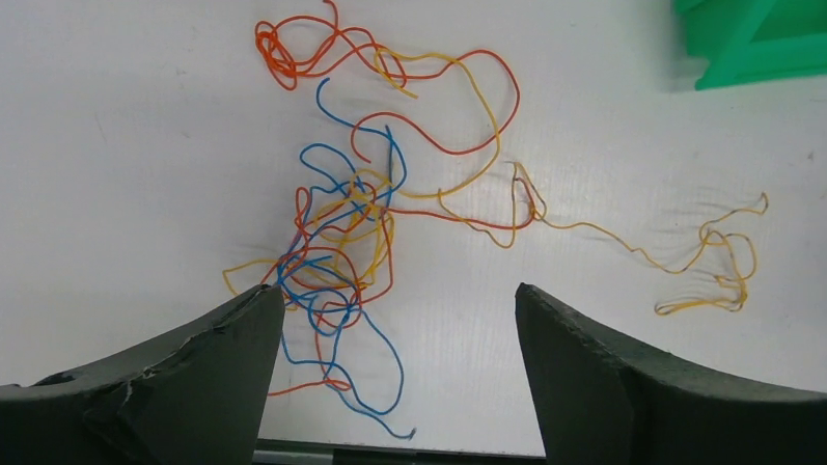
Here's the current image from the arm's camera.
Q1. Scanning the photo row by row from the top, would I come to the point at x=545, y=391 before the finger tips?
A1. no

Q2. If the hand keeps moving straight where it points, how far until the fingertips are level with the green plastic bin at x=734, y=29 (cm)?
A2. 15.5 centimeters

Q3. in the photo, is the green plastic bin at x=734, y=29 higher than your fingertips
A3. yes

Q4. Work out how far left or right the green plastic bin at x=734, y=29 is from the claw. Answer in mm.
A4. 181 millimeters right

